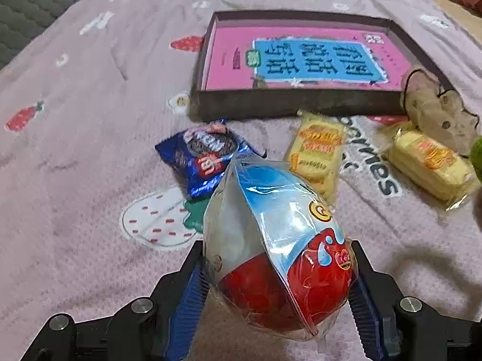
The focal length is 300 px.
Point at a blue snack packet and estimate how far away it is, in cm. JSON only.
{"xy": [200, 152], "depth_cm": 22.8}
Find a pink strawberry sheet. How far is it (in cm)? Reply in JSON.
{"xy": [44, 205], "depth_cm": 19.8}
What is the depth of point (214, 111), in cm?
29.3
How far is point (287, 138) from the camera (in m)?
0.28
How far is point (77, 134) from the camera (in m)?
0.26
